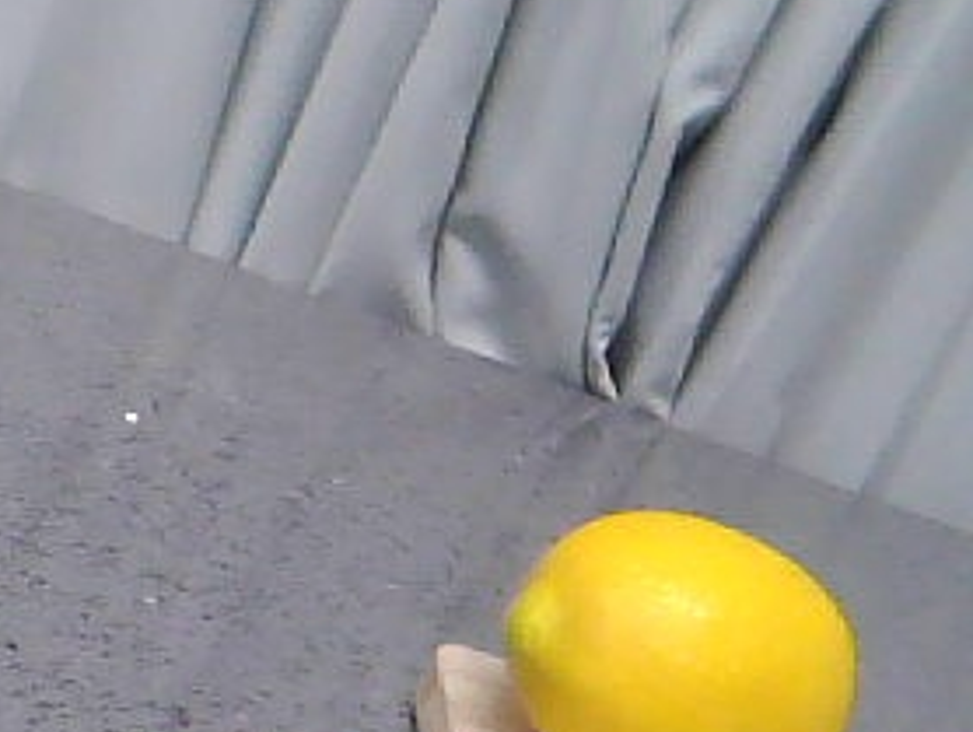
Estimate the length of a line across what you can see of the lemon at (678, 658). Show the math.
Real span ~ 8.0 cm
Edge pixels: (509, 658), (859, 658)
Span in pixels = 859 - 509 = 350 px
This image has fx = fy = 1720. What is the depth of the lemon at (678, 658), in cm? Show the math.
Depth = focal length * real span / span in pixels = 1720 * 8.0 / 350 = 39.3 cm
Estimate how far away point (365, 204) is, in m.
0.72
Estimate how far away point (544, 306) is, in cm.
74.5
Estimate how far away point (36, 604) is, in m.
0.41
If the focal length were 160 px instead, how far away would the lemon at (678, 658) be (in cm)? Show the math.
Depth = focal length * real span / span in pixels = 160 * 8.0 / 350 = 3.7 cm
